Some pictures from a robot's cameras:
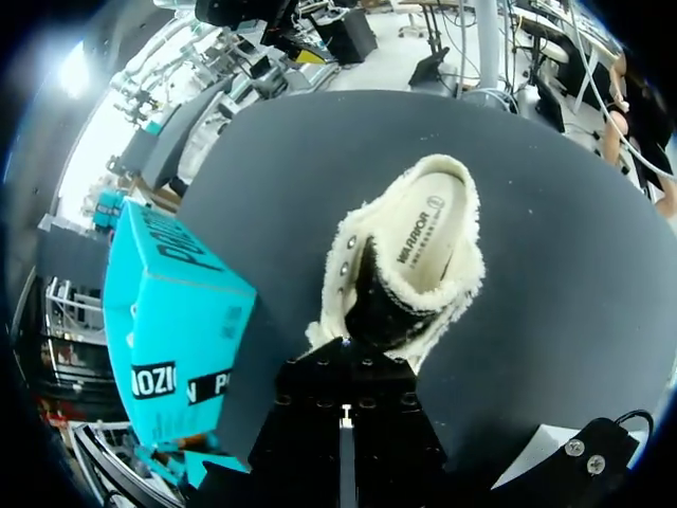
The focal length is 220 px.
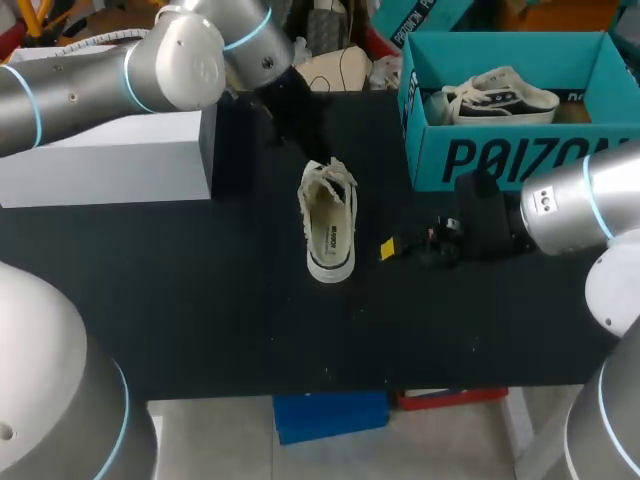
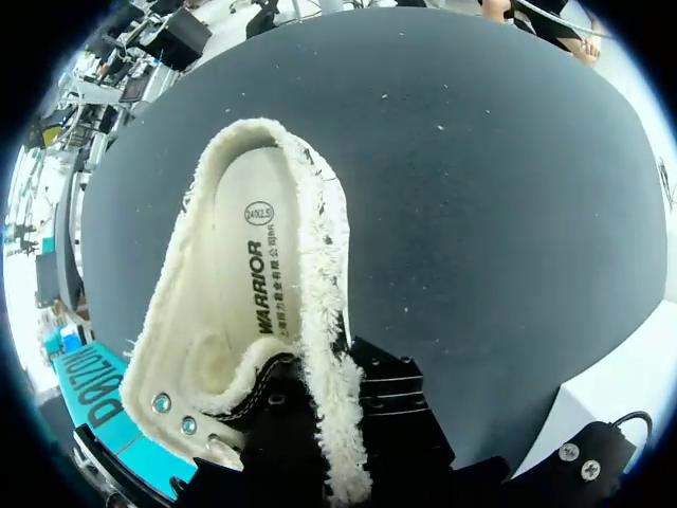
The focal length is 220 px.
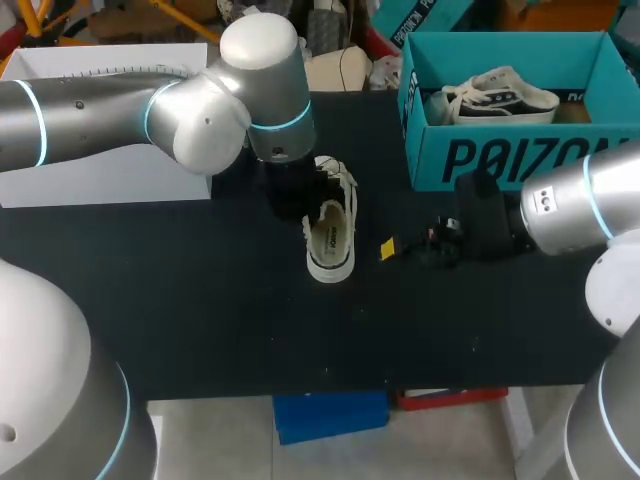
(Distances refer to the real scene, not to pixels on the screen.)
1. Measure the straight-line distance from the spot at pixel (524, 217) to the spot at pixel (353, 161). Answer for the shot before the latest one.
around 11.2 centimetres
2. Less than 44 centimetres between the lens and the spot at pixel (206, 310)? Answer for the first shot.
yes
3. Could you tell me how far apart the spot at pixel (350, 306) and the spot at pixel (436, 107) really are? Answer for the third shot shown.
around 13.6 centimetres
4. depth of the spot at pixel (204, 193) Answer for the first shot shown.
around 40.4 centimetres
